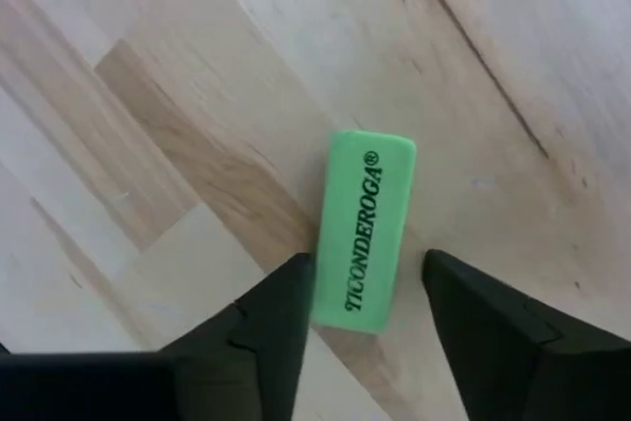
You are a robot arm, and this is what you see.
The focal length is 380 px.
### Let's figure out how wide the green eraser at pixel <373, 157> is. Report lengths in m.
0.021 meters

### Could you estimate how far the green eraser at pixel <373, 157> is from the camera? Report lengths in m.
0.094 meters

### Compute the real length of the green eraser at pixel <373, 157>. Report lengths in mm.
53 millimeters

